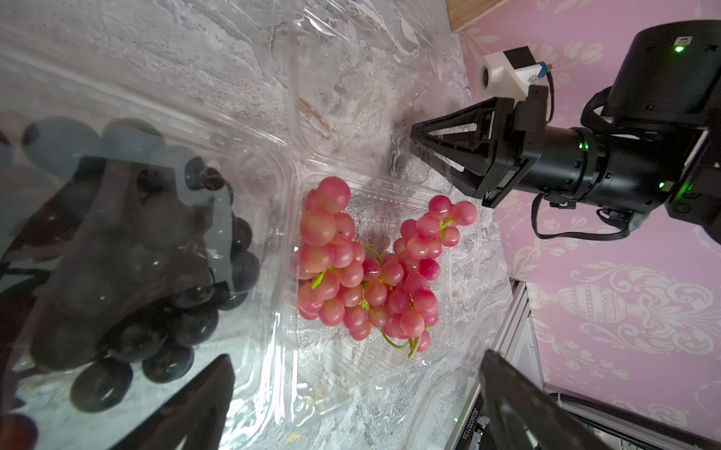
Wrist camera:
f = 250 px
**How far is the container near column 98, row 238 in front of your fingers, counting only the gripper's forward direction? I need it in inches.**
0.4 in

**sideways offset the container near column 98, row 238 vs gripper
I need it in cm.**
Left 8.5 cm

